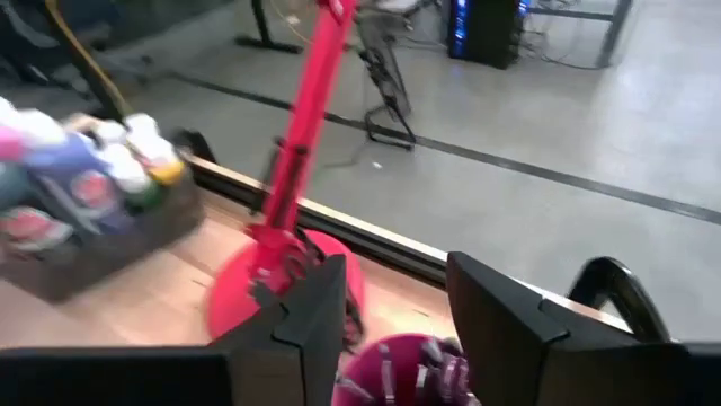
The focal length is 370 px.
Depth of the red cup seen at <401, 367> from the viewer?
(A) 7.5 inches
(B) 13.4 inches
Answer: A
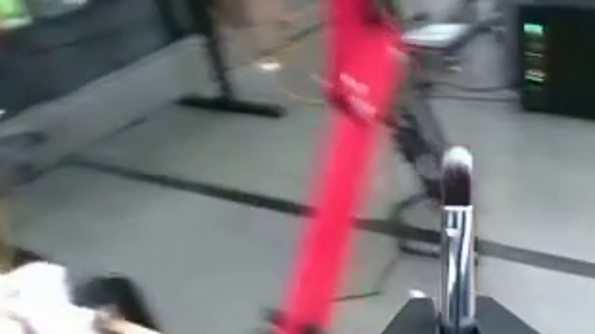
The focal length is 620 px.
Depth of the surface at <0, 311> from the viewer?
(A) 17.3 inches
(B) 11.3 inches
Answer: A
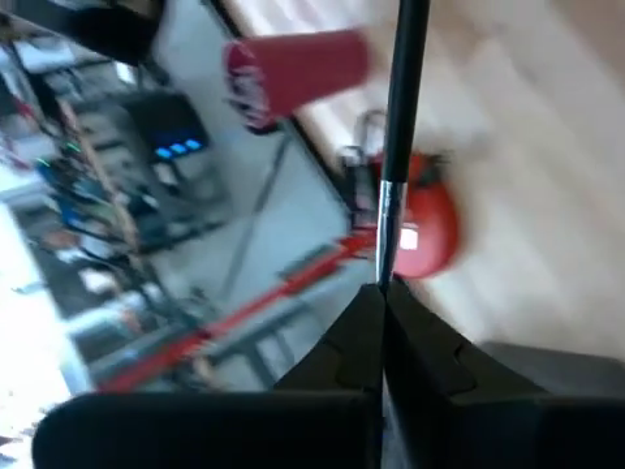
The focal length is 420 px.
Depth of the surface at <99, 172> from the viewer?
(A) 71.7 inches
(B) 244.9 inches
(C) 132.5 inches
Answer: C
